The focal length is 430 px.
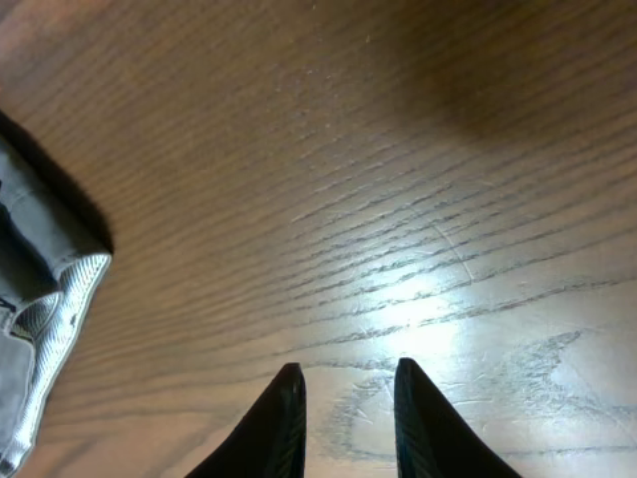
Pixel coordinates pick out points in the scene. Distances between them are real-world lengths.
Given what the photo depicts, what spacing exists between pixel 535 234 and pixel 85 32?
18.8 cm

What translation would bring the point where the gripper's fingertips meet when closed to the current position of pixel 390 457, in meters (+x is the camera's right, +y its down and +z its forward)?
(0.028, 0.069, 0.106)

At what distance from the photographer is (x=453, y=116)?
0.141m

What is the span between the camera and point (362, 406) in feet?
0.643

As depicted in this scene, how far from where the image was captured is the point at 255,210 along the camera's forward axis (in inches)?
7.01

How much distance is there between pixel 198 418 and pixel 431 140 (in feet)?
0.612

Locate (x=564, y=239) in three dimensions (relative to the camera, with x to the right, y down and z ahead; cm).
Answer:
(8.5, 0.0, 14.3)

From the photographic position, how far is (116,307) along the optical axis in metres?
0.223

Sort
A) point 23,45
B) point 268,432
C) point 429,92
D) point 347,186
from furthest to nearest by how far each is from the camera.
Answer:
point 23,45, point 347,186, point 429,92, point 268,432

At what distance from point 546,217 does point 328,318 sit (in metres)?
0.095

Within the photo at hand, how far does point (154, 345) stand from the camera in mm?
223

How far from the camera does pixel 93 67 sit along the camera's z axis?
179 mm

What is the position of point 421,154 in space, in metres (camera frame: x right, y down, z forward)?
(0.036, -0.030, 0.149)

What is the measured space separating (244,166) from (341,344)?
86 millimetres

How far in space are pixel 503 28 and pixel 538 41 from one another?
1.1cm

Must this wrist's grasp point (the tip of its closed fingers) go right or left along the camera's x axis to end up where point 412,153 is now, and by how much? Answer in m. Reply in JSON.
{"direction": "right", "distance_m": 0.027}

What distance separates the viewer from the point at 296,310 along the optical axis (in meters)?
0.189

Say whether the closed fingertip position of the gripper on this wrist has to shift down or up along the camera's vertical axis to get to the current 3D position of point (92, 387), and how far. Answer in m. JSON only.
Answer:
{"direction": "down", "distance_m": 0.049}

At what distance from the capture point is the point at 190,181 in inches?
7.21

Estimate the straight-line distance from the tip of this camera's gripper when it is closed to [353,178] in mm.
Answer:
87

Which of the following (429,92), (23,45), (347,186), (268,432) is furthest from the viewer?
(23,45)

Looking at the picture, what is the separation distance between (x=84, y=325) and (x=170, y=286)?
0.066m

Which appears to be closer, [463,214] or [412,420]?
[412,420]

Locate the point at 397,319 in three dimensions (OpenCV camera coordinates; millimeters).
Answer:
(33, 33, 175)

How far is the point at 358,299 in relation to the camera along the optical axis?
0.177 metres

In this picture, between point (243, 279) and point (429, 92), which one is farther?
point (243, 279)

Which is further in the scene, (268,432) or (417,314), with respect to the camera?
(417,314)
